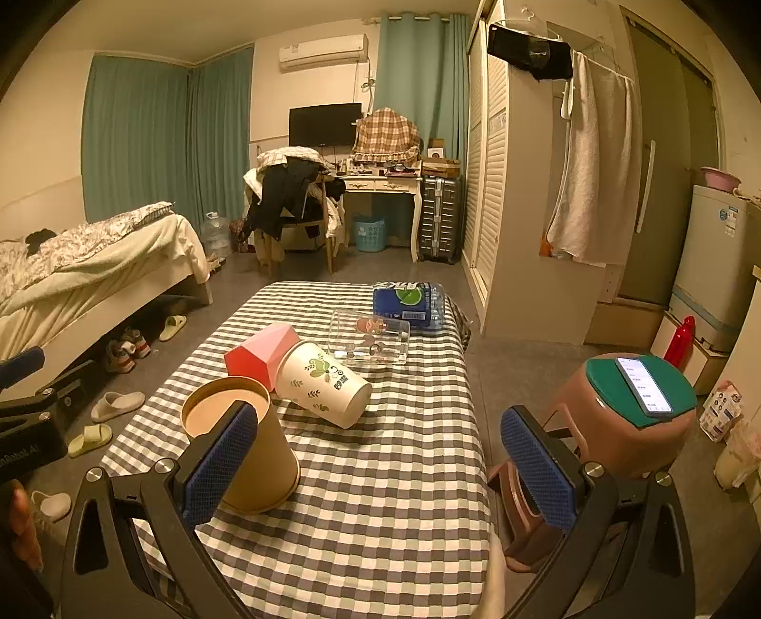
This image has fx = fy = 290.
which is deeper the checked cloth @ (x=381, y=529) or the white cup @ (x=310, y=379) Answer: the white cup
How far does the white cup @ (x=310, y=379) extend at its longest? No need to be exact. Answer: 10 centimeters
